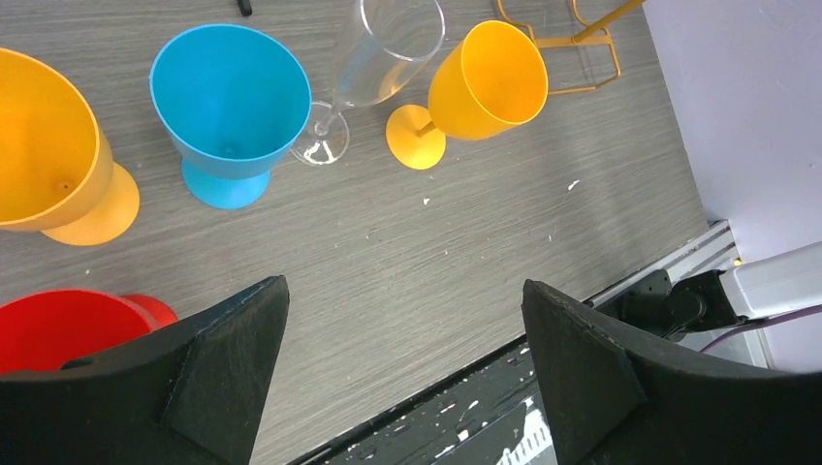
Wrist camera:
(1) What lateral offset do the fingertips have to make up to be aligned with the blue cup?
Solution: left 0.123 m
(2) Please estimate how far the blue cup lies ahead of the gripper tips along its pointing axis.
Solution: 0.185 m
